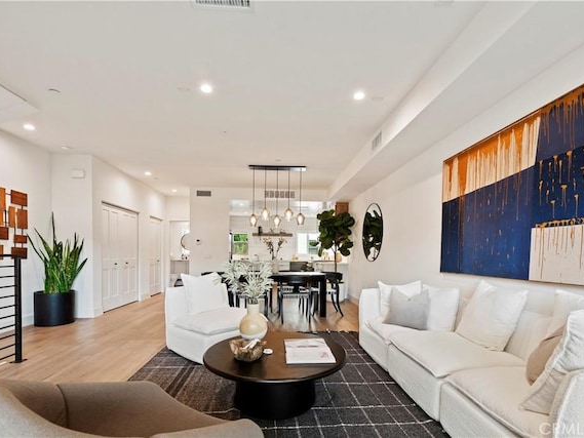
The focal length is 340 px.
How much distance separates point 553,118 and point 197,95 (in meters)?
3.13

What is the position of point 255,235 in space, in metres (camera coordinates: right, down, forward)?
(-1.26, 0.56, 11.48)

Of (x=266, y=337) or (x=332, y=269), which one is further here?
(x=332, y=269)

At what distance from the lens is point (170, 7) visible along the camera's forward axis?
7.31 feet

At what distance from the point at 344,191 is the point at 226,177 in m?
2.75

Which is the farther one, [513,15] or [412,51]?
[412,51]

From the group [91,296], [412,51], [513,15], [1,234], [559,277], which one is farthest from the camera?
[91,296]

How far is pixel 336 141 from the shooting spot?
16.5 feet

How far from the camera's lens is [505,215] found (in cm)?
288

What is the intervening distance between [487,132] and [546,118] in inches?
27.9

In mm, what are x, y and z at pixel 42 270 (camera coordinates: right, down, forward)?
(-4134, 850, 5576)

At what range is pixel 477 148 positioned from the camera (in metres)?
3.34

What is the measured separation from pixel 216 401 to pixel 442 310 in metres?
2.22

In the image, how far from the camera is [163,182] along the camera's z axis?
27.4ft

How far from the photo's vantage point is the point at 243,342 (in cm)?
264

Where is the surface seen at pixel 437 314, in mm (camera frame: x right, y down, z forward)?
(1416, 927, 3274)

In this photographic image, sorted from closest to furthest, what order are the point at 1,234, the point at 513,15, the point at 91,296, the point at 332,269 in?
1. the point at 513,15
2. the point at 1,234
3. the point at 91,296
4. the point at 332,269

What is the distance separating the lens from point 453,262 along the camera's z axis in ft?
12.2

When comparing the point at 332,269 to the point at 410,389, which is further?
the point at 332,269

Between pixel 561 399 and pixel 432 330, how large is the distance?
173 cm

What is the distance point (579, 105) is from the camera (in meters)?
2.20

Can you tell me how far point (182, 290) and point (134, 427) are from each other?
2598 mm

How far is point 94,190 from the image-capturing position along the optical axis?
6065 mm
